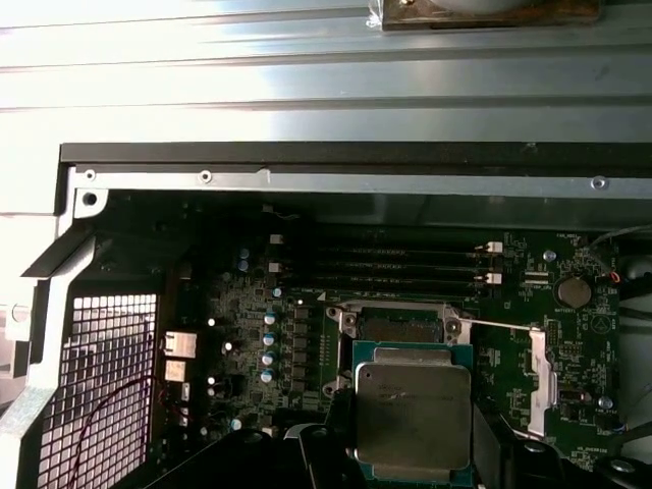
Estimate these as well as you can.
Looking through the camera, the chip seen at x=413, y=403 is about 148 mm away.
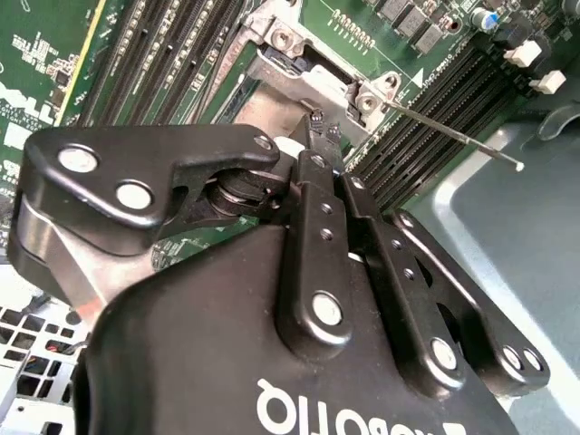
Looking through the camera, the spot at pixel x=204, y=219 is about 111 mm away.
